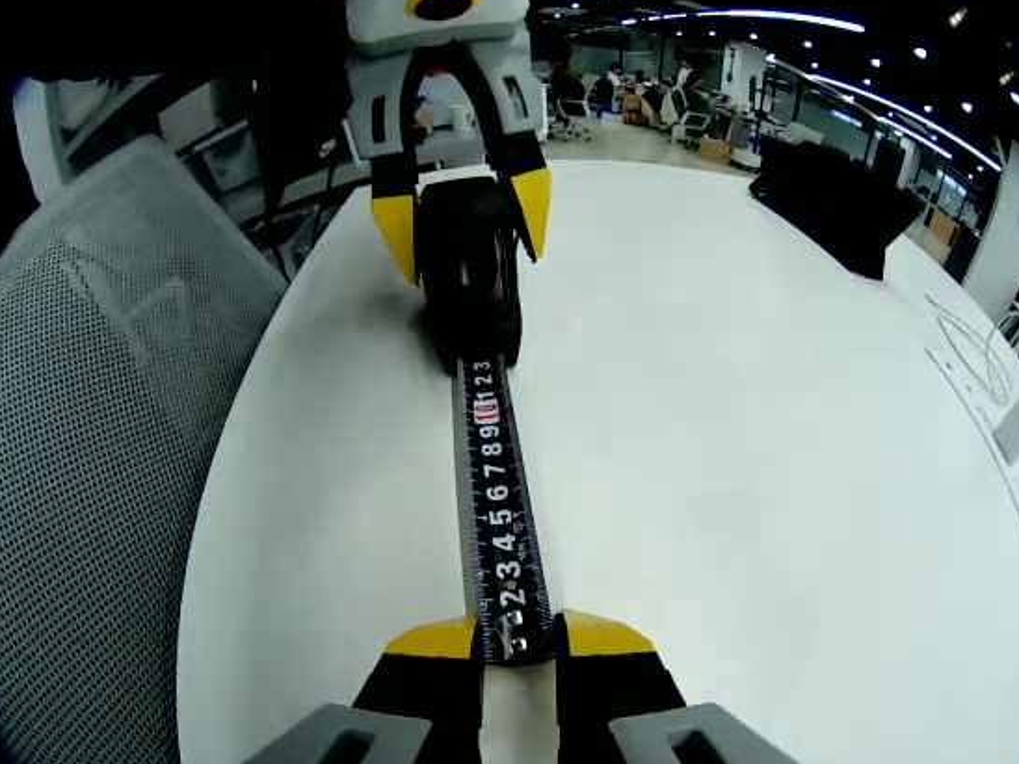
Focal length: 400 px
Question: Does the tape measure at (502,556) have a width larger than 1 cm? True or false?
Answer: true

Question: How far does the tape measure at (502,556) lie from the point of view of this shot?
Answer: 13.1 cm

